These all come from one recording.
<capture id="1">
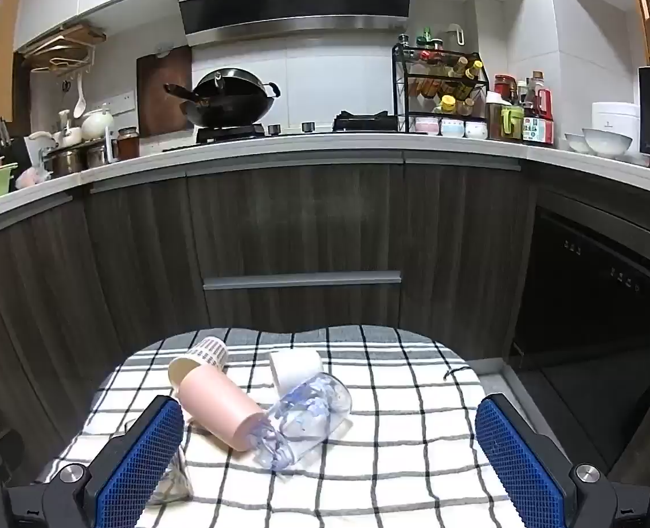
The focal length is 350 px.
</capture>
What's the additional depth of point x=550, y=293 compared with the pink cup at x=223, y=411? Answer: 46.8cm
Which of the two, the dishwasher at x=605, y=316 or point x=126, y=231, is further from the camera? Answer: point x=126, y=231
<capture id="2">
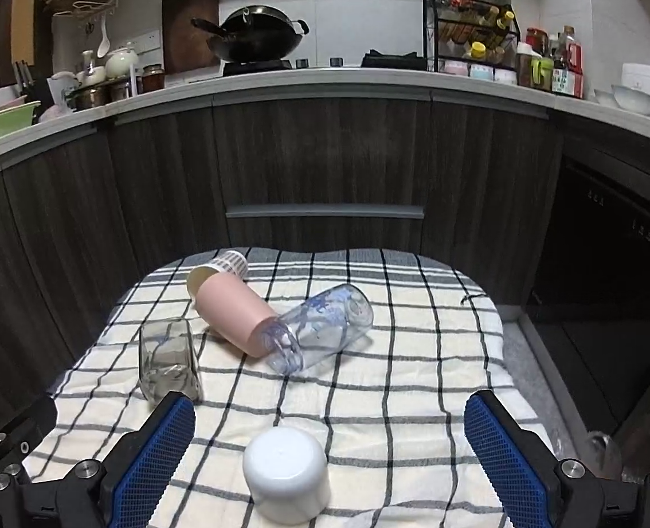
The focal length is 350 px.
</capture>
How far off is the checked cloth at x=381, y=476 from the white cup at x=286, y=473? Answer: 10.3cm
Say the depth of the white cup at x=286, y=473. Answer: 21.4cm
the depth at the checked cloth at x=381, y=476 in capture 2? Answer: 26.9cm
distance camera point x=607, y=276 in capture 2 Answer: 63.5cm
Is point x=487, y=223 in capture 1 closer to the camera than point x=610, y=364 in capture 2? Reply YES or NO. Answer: NO
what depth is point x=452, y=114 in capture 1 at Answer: 115.9cm
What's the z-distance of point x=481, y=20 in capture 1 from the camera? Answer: 110.1cm
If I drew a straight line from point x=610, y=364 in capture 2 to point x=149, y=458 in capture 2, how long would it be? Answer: 89.5cm
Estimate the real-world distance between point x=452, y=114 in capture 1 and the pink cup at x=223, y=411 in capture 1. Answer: 121.8cm
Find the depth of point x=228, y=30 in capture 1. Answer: 116.3cm
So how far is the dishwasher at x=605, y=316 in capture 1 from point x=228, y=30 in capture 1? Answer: 156.5cm
